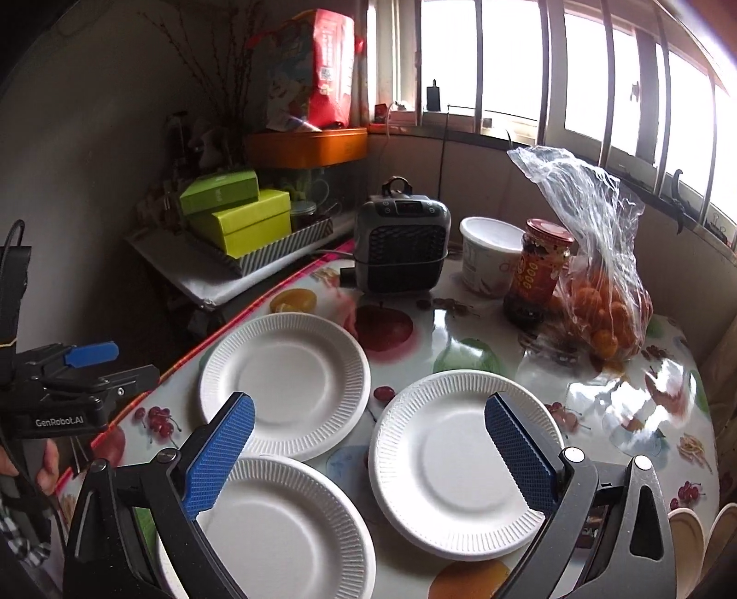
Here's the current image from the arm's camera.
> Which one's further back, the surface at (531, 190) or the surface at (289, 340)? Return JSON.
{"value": "surface at (531, 190)"}
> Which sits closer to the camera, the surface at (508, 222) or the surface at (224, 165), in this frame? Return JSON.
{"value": "surface at (508, 222)"}
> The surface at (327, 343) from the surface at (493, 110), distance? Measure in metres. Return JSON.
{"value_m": 0.562}
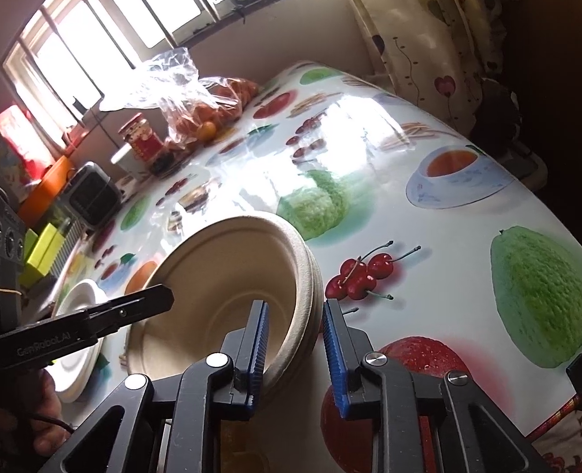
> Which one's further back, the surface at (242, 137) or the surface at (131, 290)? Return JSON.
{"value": "surface at (242, 137)"}
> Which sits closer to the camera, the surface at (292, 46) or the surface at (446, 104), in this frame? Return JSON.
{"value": "surface at (446, 104)"}
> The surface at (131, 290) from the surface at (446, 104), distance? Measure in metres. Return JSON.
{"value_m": 0.588}
